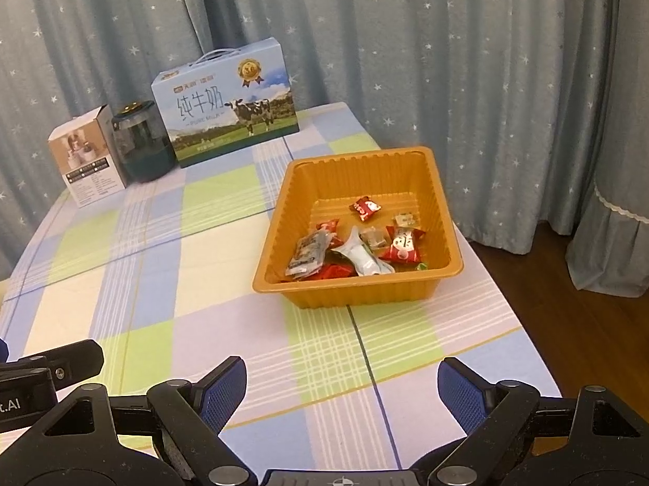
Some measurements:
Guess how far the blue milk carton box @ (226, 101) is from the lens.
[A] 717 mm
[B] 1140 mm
[A] 717 mm

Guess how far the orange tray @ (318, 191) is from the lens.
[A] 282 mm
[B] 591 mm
[B] 591 mm

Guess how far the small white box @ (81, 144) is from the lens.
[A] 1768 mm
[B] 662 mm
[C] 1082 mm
[B] 662 mm

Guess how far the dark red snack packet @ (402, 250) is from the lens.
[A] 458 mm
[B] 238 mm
[A] 458 mm

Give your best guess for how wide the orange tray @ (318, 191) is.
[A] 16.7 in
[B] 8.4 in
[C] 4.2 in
[B] 8.4 in

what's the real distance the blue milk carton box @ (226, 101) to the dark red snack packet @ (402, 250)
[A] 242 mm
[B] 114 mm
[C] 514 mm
[C] 514 mm

